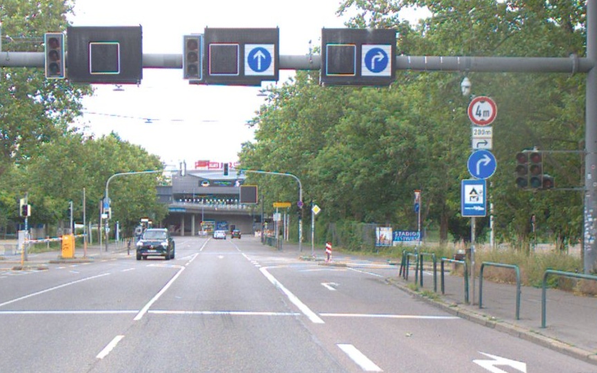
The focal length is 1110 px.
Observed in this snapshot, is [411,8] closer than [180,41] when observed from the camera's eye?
No

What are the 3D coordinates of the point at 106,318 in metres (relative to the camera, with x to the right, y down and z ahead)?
(-3.38, 2.21, 19.37)

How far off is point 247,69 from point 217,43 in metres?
0.95

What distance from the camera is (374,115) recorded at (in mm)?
74538

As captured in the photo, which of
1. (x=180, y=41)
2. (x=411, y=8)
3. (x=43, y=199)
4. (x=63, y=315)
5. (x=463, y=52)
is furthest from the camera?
(x=43, y=199)

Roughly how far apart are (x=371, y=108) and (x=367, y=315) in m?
54.3

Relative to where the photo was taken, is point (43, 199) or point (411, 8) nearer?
point (411, 8)

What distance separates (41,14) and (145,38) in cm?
3488

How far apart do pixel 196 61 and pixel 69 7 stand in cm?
3218

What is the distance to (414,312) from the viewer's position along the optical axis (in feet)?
73.5

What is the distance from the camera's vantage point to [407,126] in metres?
72.3

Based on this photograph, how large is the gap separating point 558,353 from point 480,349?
3.40 ft

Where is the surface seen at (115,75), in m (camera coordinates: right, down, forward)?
(-4.40, -2.55, 26.64)

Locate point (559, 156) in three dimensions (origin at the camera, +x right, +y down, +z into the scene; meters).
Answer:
(8.89, -0.95, 38.59)

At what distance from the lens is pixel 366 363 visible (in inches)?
522

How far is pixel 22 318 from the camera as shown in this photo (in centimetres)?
1945

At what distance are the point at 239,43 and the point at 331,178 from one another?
1982 inches

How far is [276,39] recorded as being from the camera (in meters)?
26.8

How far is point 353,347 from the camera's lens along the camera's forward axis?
15157mm

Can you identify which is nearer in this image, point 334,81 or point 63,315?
point 63,315

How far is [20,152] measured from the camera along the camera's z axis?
191ft

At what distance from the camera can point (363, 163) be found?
2950 inches

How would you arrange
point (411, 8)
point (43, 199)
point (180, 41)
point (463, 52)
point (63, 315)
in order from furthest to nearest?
point (43, 199) > point (411, 8) > point (463, 52) > point (180, 41) > point (63, 315)
